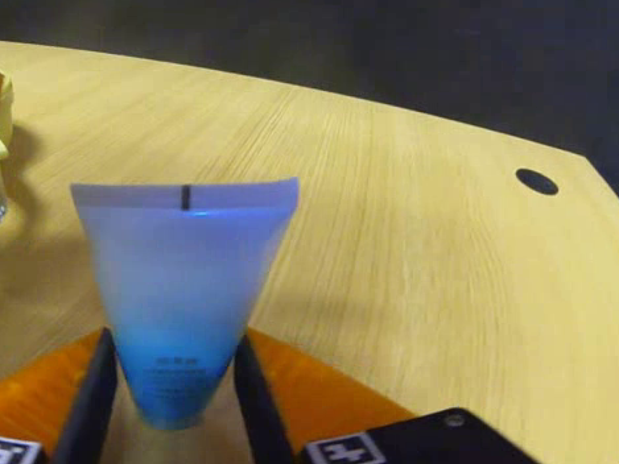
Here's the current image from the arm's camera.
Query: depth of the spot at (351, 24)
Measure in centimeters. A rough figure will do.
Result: The spot at (351, 24) sits about 46 centimeters away.
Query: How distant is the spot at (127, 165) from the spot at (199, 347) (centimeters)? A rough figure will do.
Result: It's about 25 centimeters.
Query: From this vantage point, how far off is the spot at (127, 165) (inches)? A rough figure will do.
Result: It's roughly 12 inches from the lens.
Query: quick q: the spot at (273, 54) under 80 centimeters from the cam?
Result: Yes.
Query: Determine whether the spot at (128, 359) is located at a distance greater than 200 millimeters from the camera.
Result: No.
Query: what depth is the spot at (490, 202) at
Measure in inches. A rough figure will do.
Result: 15 inches or so.
